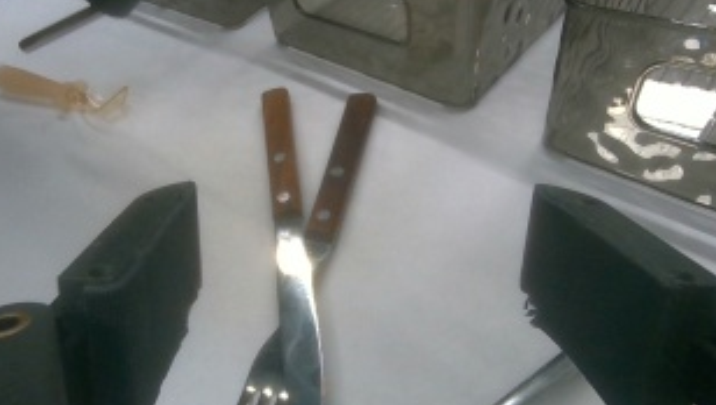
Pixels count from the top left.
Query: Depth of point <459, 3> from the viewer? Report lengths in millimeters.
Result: 227 millimeters
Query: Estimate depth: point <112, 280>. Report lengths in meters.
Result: 0.064 meters
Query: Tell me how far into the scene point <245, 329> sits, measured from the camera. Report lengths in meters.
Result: 0.202 meters
